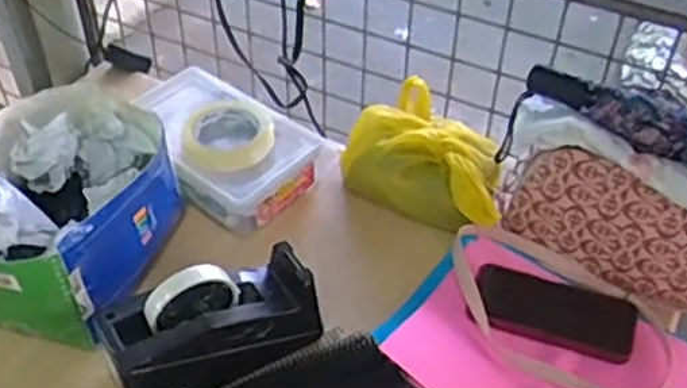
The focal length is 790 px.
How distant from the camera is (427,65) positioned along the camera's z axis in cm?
95.9

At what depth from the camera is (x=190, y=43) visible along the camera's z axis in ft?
3.716

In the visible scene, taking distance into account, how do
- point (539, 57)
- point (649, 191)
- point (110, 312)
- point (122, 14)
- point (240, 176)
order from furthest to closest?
point (122, 14) → point (240, 176) → point (539, 57) → point (649, 191) → point (110, 312)

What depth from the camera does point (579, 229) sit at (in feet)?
2.851

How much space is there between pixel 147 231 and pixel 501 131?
43.9 cm

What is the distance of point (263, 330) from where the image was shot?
754mm

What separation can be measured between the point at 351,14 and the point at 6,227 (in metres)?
0.462

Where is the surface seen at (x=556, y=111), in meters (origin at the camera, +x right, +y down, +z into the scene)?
(0.229, -0.088, 0.855)

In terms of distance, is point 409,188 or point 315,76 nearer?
point 409,188

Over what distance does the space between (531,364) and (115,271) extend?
0.425 m

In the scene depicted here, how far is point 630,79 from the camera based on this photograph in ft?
2.894

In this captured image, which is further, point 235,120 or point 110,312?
point 235,120

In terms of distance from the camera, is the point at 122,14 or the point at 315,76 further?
the point at 122,14

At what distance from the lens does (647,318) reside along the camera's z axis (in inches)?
33.74

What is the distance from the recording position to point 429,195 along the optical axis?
3.005ft

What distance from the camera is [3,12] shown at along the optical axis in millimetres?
1132

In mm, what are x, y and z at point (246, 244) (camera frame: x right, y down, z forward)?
(-116, 60, 945)

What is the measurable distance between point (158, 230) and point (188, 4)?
374 millimetres

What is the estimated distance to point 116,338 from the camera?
2.304ft

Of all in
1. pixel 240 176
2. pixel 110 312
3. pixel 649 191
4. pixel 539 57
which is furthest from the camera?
pixel 240 176

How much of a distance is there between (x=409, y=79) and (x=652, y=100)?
0.297 metres

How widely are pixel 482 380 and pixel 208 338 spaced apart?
277 millimetres

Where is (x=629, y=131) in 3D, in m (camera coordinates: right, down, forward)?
(0.288, -0.062, 0.800)
